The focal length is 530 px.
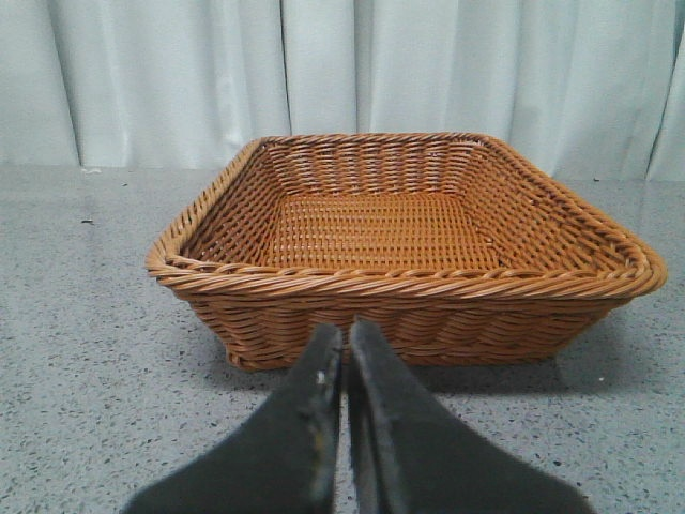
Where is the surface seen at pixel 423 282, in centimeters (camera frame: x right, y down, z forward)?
(3.4, 2.0, 22.3)

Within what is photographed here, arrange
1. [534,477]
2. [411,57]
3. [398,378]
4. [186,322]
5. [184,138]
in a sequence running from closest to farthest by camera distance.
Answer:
[534,477] < [398,378] < [186,322] < [411,57] < [184,138]

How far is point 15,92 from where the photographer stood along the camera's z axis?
26.05 inches

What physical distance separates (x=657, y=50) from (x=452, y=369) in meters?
0.494

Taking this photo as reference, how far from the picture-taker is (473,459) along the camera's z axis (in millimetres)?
63

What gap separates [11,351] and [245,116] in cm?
41.6

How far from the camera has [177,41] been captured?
0.627 metres

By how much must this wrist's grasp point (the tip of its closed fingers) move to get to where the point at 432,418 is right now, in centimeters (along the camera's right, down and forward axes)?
(1.3, -0.8, -4.2)

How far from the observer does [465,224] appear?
448 mm

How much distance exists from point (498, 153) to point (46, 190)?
0.482 metres

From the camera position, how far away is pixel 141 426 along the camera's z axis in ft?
0.781

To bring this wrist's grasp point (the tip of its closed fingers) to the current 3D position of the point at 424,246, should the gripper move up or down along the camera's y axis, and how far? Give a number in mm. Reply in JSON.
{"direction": "up", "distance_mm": 24}

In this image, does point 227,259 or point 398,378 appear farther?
point 227,259

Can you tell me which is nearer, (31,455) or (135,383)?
(31,455)

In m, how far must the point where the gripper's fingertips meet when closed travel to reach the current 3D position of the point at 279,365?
0.164

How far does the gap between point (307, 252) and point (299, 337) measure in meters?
0.140

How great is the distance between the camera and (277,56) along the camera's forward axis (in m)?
0.617

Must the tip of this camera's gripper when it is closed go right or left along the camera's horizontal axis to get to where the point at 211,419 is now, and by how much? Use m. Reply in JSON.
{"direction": "left", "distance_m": 0.060}

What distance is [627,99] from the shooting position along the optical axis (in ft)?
1.953

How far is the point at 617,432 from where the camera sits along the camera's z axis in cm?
23.6

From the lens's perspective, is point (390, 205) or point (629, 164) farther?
point (629, 164)

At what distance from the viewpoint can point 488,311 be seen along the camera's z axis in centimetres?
23.8

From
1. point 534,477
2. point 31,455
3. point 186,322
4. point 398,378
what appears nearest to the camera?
point 534,477

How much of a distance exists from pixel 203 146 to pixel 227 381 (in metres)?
0.466

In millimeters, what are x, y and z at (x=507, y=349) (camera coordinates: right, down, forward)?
(83, 57, 266)

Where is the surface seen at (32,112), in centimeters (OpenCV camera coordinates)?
(-39.1, -15.4, 67.1)

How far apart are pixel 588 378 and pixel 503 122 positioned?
1.404ft
